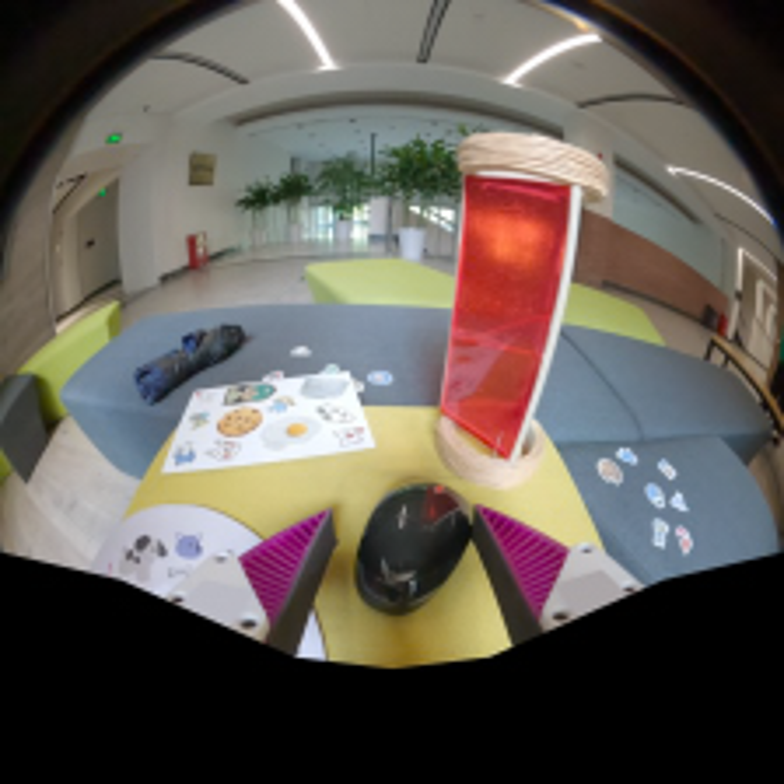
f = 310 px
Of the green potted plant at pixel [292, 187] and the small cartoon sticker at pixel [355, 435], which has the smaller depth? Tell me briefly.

The small cartoon sticker is the nearer one.

